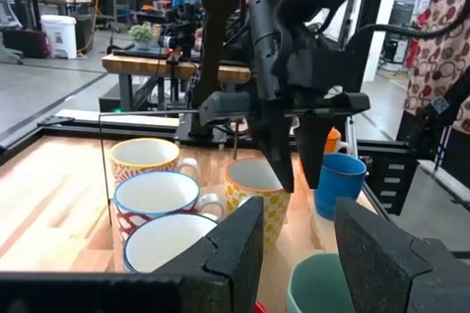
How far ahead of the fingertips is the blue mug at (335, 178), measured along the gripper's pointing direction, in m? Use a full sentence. Along where the gripper points, the separation between its tips and the blue mug at (335, 178) is 0.399 metres.
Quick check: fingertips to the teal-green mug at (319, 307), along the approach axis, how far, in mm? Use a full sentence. Only counting the approach direction, the teal-green mug at (319, 307) is forward of the fingertip plane by 142 millimetres.
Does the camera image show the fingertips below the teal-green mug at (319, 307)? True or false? False.
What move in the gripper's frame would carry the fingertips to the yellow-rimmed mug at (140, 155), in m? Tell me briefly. Shift 0.184 metres left, 0.083 metres down and 0.289 metres forward.
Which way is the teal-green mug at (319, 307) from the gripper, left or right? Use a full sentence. Horizontally, the teal-green mug at (319, 307) is offset from the gripper to the right.
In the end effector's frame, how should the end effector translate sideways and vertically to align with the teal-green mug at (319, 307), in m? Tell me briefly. The gripper should go 0.033 metres right and 0.187 metres down.
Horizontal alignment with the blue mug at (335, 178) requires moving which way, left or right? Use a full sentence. Relative to the gripper, the blue mug at (335, 178) is on the right.
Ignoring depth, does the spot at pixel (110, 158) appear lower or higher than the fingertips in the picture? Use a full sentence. The spot at pixel (110, 158) is higher in the picture.
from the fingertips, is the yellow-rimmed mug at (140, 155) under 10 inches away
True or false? false
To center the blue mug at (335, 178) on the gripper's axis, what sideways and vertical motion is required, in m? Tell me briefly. Go 0.091 metres right and 0.165 metres down.
